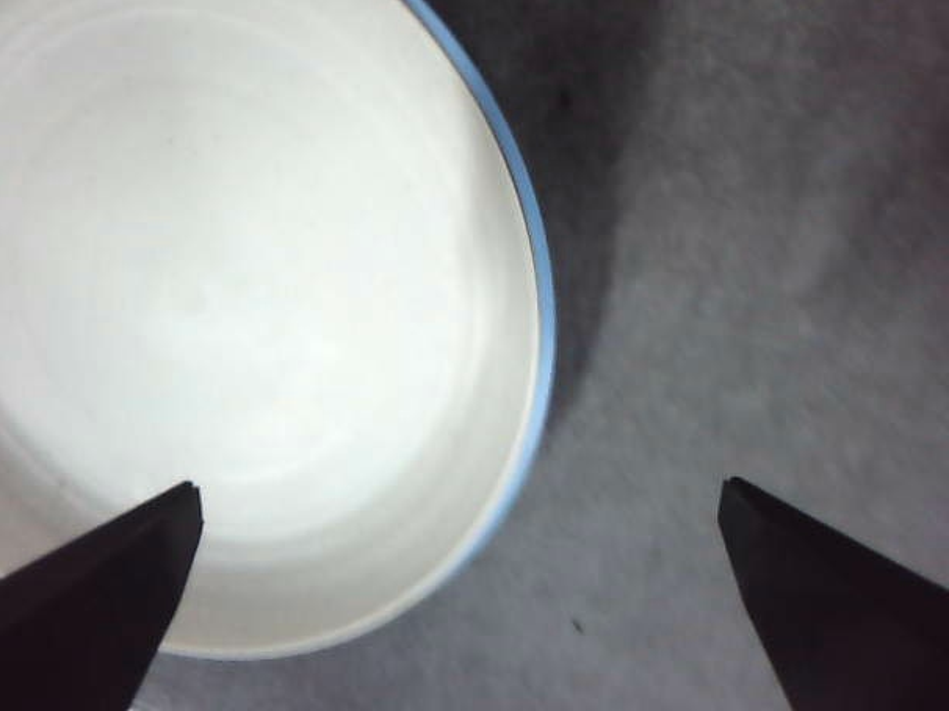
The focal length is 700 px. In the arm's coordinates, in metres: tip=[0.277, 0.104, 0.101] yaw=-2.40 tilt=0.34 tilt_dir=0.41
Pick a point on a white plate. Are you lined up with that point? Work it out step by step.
White plate: at (251, 260)
Where the gripper would land: (523, 413)
Gap right in the image ≈ -0.086 m
Gap up in the image ≈ 0.027 m
Image right, in the arm's axes = (cos(yaw), sin(yaw)) = (cos(-2.40), sin(-2.40)) = (-0.737, -0.675)
Image up, in the arm's axes = (-sin(yaw), cos(yaw)) = (0.675, -0.737)
Move = gap right × image right + gap up × image up = -0.086 × (-0.737, -0.675) + 0.027 × (0.675, -0.737) = (0.082, 0.038) m
Target = tip + move = (0.277, 0.104) + (0.082, 0.038) = (0.359, 0.142) m
Length of the move = √(0.082² + 0.038²) = 0.090 m
Lined up (within 0.02 m)? 0.090 ≥ 0.02, so no
